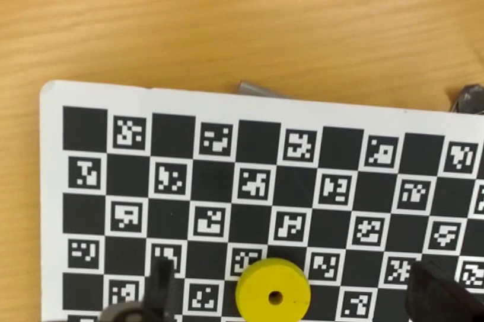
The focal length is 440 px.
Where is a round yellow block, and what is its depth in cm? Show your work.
Position in the image: (273, 293)
Opposite edges: (237, 306), (307, 283)
Apparent size = sqrt((307 - 237)**2 + (306 - 283)**2) = 74 px
Physical size ~ 3.5 cm
Depth = focal length * physical size / apparent size = 440 * 3.5 / 74 = 20.8 cm
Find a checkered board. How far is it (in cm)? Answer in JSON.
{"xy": [217, 181], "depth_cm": 20.4}
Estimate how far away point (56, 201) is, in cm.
20.2
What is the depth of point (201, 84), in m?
0.209
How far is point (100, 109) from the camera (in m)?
0.193
